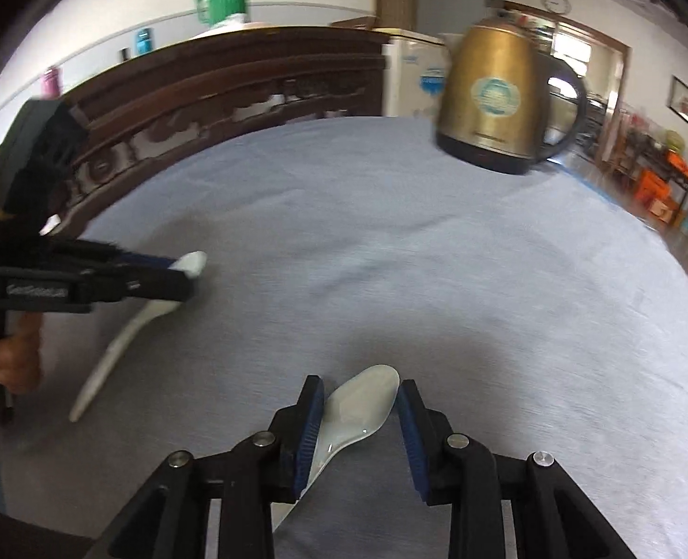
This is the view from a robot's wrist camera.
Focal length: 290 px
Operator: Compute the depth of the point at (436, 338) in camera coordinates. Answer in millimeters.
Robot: 128mm
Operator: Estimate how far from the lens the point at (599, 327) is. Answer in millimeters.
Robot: 127mm
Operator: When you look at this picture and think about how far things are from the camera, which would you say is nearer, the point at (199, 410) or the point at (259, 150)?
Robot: the point at (199, 410)
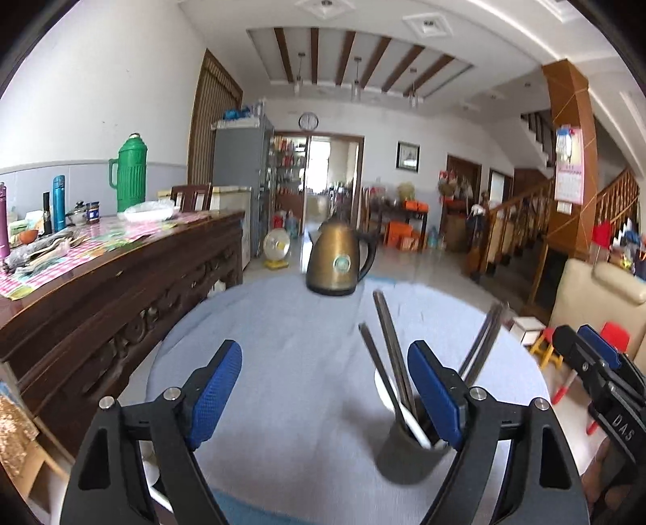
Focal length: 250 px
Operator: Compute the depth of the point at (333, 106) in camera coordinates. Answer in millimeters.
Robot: 3826mm
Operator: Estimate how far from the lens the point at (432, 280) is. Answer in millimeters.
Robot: 2798mm
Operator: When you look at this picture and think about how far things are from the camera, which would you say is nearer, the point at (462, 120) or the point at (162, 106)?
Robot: the point at (162, 106)
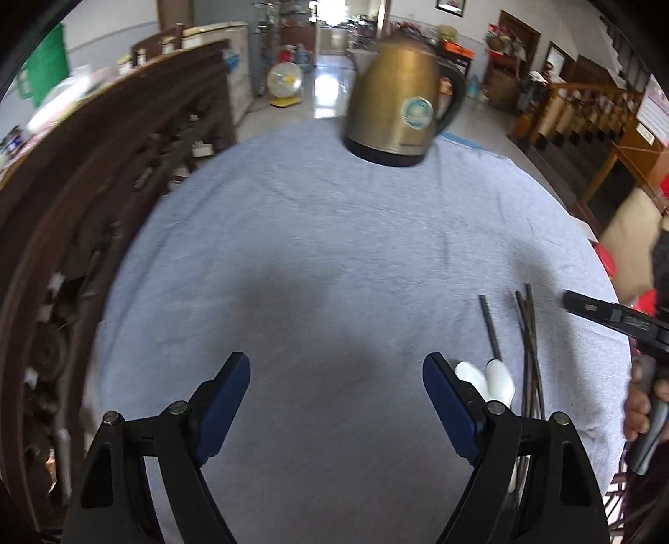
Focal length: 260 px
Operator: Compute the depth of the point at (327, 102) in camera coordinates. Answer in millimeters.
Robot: 1939mm
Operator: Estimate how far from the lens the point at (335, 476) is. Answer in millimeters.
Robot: 160mm
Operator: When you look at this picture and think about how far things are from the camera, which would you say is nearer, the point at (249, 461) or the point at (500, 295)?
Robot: the point at (249, 461)
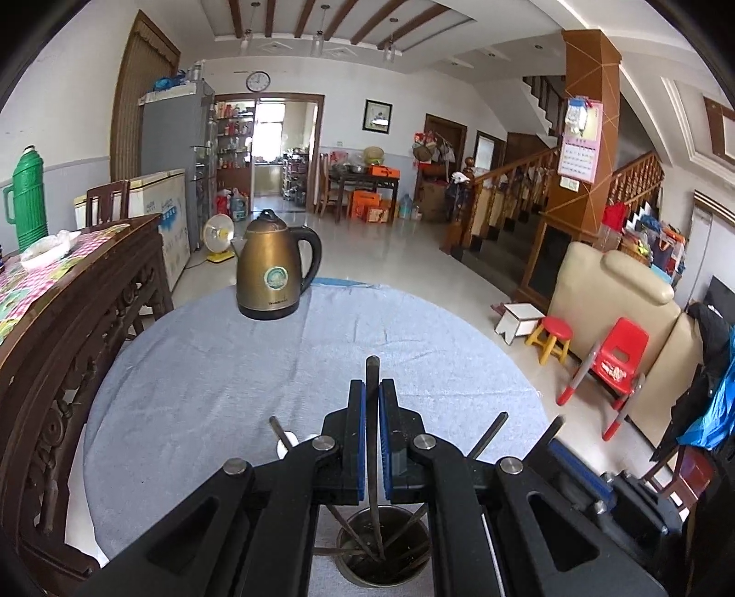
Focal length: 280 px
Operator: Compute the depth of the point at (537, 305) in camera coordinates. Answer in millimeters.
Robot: 2017mm
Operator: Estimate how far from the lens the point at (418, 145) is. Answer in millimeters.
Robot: 4278mm
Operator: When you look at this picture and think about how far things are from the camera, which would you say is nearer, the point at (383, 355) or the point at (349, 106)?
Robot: the point at (383, 355)
